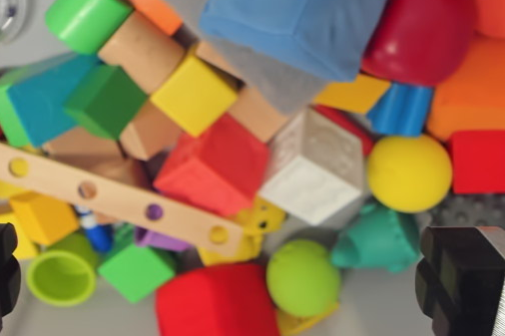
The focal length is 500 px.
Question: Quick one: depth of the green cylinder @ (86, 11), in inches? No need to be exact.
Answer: 13in.

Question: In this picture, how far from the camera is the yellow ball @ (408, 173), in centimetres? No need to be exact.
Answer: 37cm.

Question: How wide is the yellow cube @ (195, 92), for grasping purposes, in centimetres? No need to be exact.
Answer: 4cm.

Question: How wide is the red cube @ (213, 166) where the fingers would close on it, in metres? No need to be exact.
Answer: 0.07m.

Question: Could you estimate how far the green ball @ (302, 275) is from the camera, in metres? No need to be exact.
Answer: 0.40m.

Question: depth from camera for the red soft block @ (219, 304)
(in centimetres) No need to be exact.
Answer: 39cm.

